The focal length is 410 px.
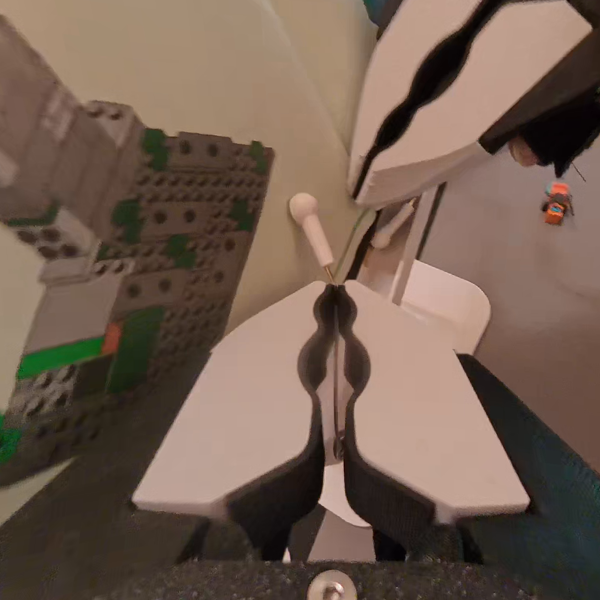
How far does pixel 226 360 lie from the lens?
9.4 cm

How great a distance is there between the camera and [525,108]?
0.123m

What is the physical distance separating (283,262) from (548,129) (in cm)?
10.2

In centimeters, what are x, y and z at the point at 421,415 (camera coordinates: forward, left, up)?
(7.6, -2.4, -2.3)

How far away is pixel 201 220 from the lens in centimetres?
12.1

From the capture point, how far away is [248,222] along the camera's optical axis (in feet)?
0.438

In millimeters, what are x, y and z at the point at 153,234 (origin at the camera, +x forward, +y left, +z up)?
(111, 37, 17)

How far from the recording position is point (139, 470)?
6.9 cm

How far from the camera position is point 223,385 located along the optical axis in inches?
3.39

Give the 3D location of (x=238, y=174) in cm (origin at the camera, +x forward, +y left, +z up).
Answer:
(12.8, 1.8, 3.8)

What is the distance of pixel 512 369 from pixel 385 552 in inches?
6.79

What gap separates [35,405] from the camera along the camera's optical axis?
0.308ft

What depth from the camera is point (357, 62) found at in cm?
17.0

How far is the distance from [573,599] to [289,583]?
1.45 inches

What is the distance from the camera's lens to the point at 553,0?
11.7cm
